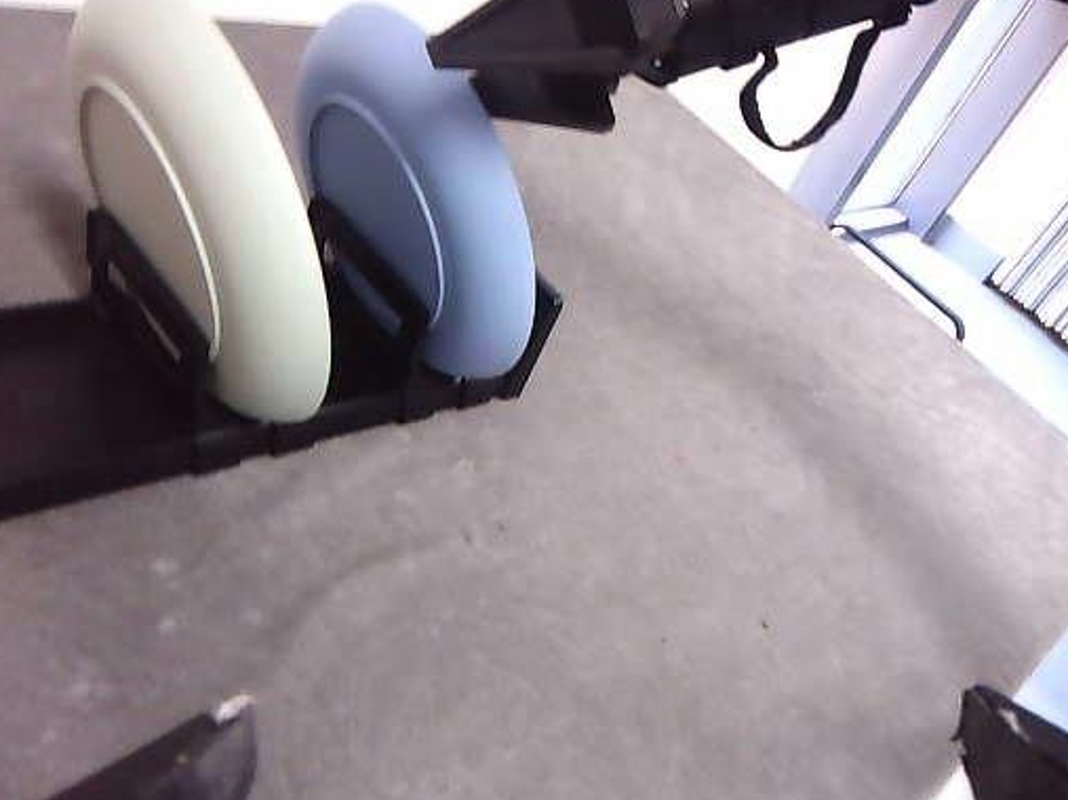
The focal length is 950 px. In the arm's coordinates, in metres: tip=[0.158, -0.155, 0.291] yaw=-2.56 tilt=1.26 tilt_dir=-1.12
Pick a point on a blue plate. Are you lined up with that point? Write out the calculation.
Blue plate: pixel (424, 188)
Spot straight below the gripper: below the image
Gap right in the image ~ -0.052 m
Gap up in the image ~ 0.354 m
Image right, in the arm's axes = (cos(yaw), sin(yaw)) = (cos(-2.56), sin(-2.56)) = (-0.836, -0.549)
Image up, in the arm's axes = (-sin(yaw), cos(yaw)) = (0.549, -0.836)
Move = gap right * image right + gap up * image up = -0.052 * (-0.836, -0.549) + 0.354 * (0.549, -0.836) = (0.238, -0.267) m
New position = tip + move = (0.158, -0.155) + (0.238, -0.267) = (0.396, -0.422) m
Length of the move = sqrt(0.238**2 + (-0.267)**2) = 0.358 m
Lined up (within 0.02 m)? 0.358 >= 0.02, so no
